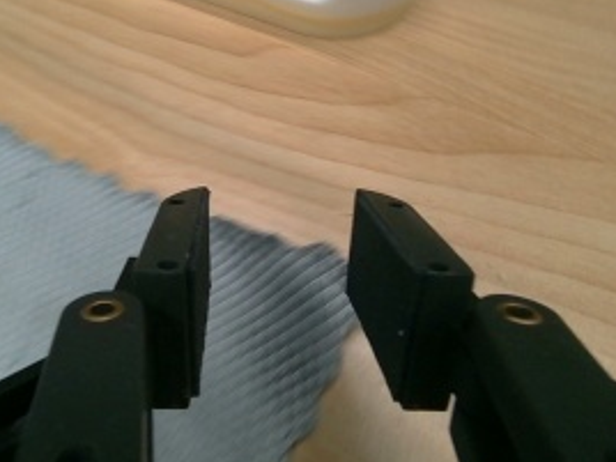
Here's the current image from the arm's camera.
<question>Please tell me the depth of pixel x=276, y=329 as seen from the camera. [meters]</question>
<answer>0.112 meters</answer>
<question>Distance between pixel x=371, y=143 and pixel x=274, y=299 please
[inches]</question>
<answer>2.7 inches</answer>
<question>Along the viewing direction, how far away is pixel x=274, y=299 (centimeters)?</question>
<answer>11.2 centimeters</answer>
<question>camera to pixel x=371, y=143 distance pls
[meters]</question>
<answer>0.160 meters</answer>
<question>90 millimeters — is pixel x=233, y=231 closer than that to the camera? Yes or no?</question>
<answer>no</answer>
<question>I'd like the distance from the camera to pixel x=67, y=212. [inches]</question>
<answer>5.4 inches</answer>
